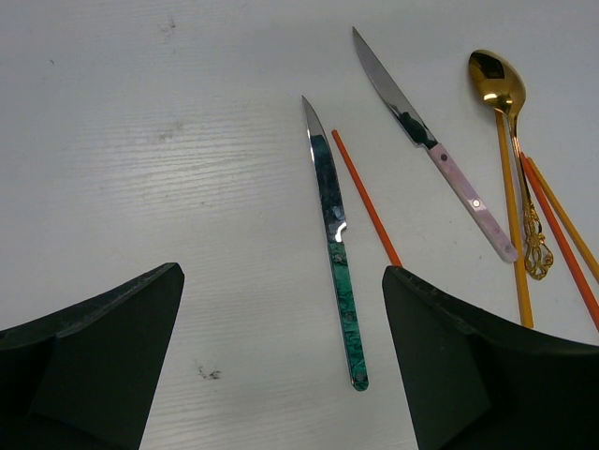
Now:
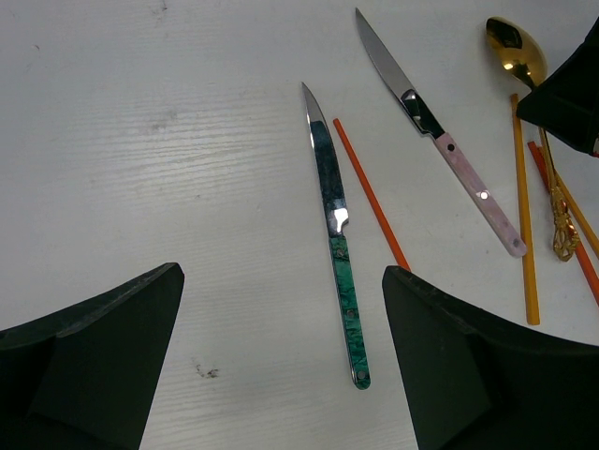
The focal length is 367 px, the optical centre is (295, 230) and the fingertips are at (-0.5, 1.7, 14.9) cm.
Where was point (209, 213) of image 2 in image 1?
[212, 219]
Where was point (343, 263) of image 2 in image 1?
[341, 267]
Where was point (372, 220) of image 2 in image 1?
[370, 227]
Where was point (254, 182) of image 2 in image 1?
[256, 189]
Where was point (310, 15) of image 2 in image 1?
[309, 33]
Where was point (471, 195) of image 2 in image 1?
[463, 203]
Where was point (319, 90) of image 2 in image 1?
[318, 103]
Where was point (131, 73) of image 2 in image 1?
[140, 86]
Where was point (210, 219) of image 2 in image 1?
[213, 225]
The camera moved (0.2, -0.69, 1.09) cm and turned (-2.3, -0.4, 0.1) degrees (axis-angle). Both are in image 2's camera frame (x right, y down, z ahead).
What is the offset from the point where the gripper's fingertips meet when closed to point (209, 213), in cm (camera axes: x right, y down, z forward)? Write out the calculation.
Same point in image 1: (212, 219)
Lens distortion: small
With the camera's turn undone = (212, 219) rotated by (2.3, 0.4, -0.1) degrees = (214, 204)
Parallax in y = 204 − 213 = -9 px, too small to triangulate
Estimated depth ≈ 27.1 cm
Right of the camera = (x − centre x) × depth / focal length = (209 − 295) × 27.1 / 367 = -6.4 cm
Down from the camera = (y − centre y) × depth / focal length = (213 − 230) × 27.1 / 367 = -1.3 cm
From the fingertips = (right, down, depth) − fingertips = (-6.4, -1.3, 27.1) − (-0.5, 1.7, 14.9) = (-5.9, -3.0, 12.2) cm
Between the fingers? no
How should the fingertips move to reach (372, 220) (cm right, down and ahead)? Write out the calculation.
Same point in image 1: (370, 227)
Lens distortion: small
With the camera's turn undone = (370, 227) rotated by (2.3, 0.4, -0.1) degrees = (373, 212)
Parallax in y = 212 − 220 = -8 px, too small to triangulate
Estimated depth ≈ 28.3 cm
Right of the camera = (x − centre x) × depth / focal length = (372 − 295) × 28.3 / 367 = 5.9 cm
Down from the camera = (y − centre y) × depth / focal length = (220 − 230) × 28.3 / 367 = -0.8 cm
From the fingertips = (right, down, depth) − fingertips = (5.9, -0.8, 28.3) − (-0.5, 1.7, 14.9) = (6.4, -2.5, 13.4) cm
Between the fingers? no
